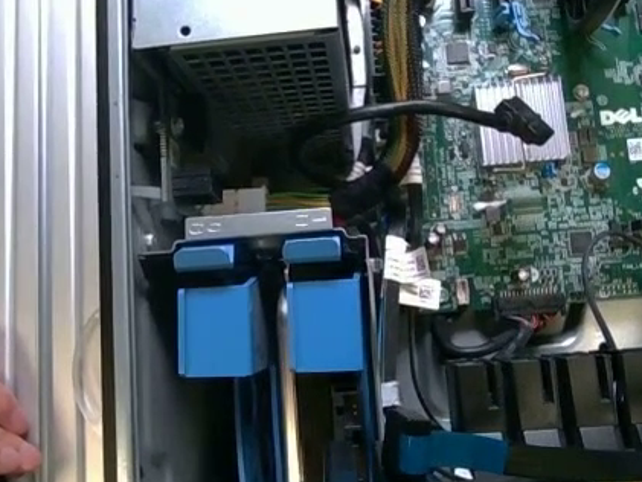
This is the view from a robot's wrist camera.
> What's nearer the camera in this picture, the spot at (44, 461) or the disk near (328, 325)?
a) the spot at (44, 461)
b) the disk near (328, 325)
b
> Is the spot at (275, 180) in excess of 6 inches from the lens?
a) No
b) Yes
b
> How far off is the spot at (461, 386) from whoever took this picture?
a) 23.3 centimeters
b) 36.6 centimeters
a
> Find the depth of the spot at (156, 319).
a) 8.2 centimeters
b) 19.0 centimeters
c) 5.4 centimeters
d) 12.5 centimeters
b
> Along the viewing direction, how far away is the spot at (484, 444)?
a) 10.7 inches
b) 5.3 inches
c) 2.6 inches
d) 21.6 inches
b
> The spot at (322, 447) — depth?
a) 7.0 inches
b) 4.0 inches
a
